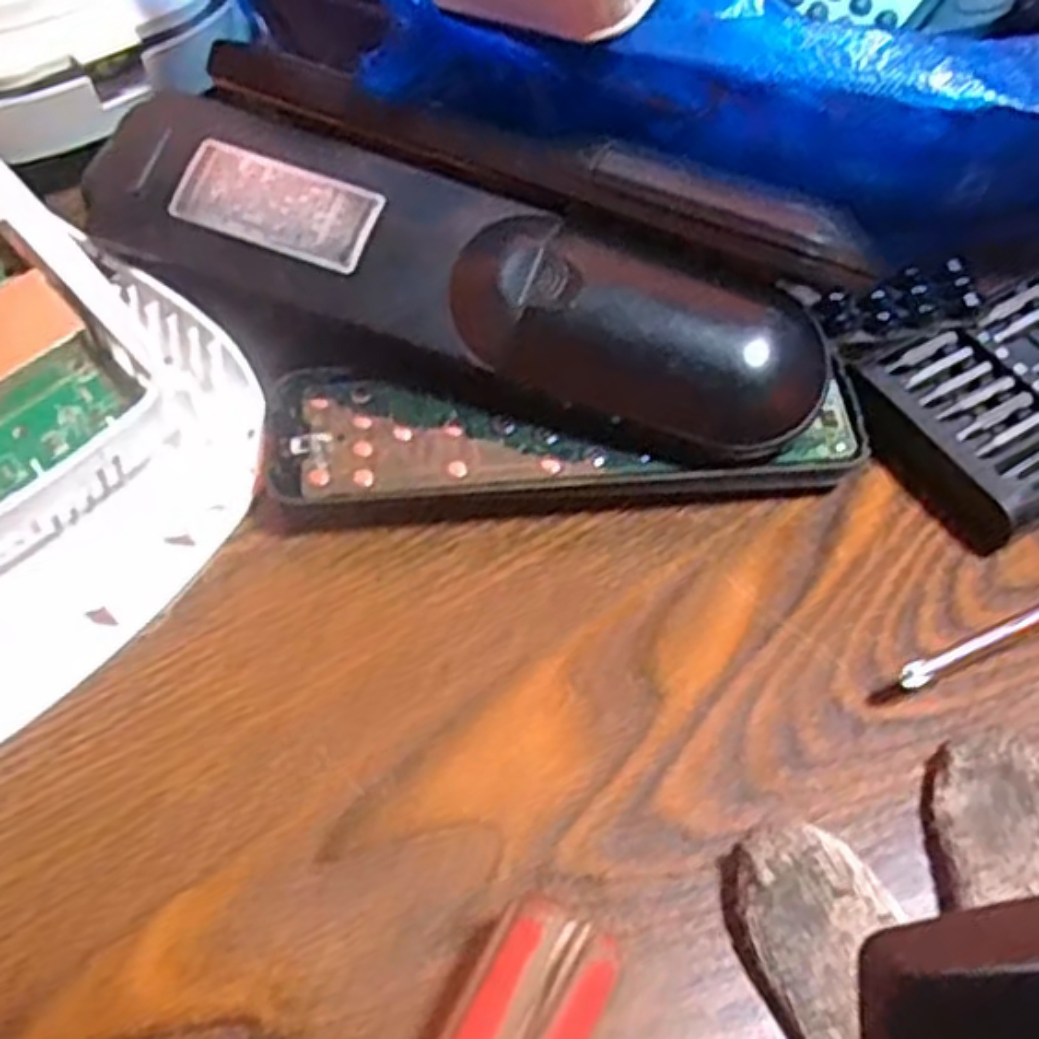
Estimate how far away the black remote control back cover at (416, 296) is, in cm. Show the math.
Edges: (89, 163), (819, 400)
Actual size ≈ 20.6 cm
Apparent size = √((819 − 89)² + (400 − 163)²) = 768 px
Focal length ≈ 1110 px
Depth = focal length × actual size ÷ apparent size = 1110 × 20.6 ÷ 768 = 29.8 cm
